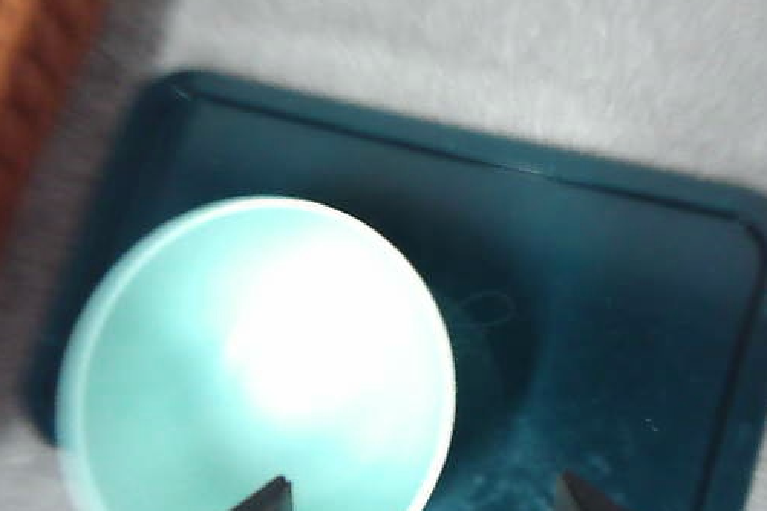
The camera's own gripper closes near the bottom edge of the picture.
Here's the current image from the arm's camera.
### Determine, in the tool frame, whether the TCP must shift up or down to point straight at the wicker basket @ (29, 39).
up

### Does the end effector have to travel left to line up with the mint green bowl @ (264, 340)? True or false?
true

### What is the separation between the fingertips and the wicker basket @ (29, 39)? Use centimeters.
24.3

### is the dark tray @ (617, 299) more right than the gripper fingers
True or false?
true

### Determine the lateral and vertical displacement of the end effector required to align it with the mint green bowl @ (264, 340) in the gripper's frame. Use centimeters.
6.0 left, 2.6 down

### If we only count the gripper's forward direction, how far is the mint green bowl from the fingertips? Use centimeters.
13.9

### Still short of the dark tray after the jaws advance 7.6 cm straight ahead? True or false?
true

